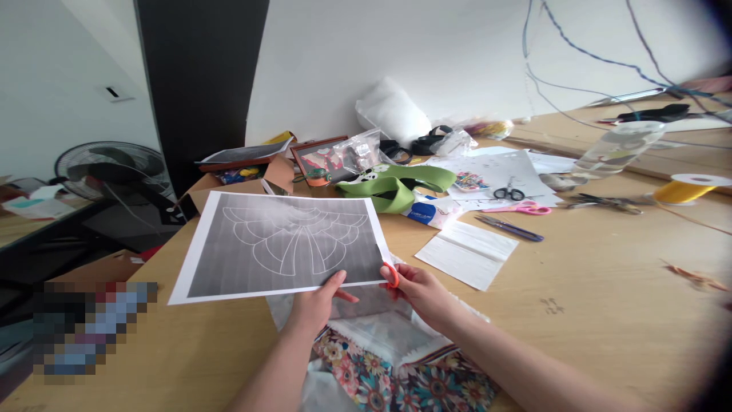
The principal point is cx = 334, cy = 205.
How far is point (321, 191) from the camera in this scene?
21.44 inches

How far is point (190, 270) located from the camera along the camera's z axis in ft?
0.689

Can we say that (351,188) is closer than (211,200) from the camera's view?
No

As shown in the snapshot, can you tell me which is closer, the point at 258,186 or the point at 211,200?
the point at 211,200

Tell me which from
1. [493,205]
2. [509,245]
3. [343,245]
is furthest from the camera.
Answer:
[493,205]

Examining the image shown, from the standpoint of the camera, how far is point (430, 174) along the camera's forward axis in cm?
43.5

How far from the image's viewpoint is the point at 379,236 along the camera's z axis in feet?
1.074

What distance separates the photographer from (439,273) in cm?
33.5

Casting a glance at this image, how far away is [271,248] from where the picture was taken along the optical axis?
278mm

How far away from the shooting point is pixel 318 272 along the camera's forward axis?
28.5 cm

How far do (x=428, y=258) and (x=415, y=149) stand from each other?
0.704 meters

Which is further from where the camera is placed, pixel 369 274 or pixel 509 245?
pixel 509 245

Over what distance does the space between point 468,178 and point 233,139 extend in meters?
1.058

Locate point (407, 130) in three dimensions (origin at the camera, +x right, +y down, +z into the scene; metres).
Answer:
(0.347, -0.471, 0.846)

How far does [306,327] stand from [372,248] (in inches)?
6.68

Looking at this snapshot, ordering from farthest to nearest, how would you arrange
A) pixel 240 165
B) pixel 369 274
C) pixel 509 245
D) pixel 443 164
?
pixel 443 164, pixel 240 165, pixel 509 245, pixel 369 274

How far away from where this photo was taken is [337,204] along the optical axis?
0.365 m

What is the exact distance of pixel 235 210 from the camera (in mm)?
294

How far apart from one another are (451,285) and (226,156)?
784 millimetres

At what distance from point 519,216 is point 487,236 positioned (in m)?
0.127

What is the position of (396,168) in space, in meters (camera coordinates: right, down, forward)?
(0.189, -0.149, 0.541)

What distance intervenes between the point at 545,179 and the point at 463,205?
10.16 inches

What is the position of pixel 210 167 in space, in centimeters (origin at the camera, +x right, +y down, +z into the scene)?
(-38.2, -15.4, 55.2)
